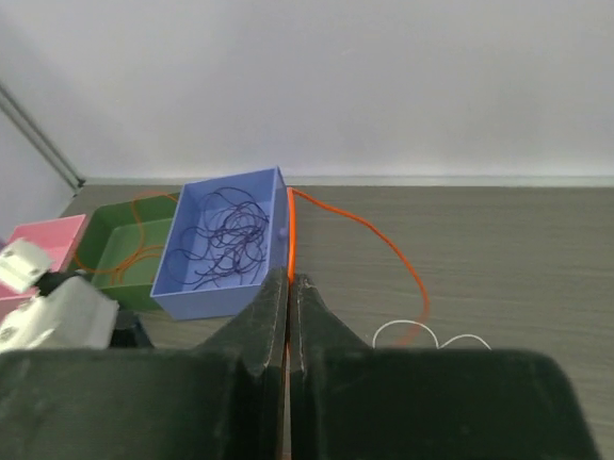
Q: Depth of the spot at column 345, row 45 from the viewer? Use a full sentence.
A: The z-distance from the camera to the spot at column 345, row 45 is 55.8 centimeters.
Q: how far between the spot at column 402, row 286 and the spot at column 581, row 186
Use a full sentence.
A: As the crow flies, the spot at column 402, row 286 to the spot at column 581, row 186 is 29.6 centimeters.
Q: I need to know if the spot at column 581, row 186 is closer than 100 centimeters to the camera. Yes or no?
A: yes
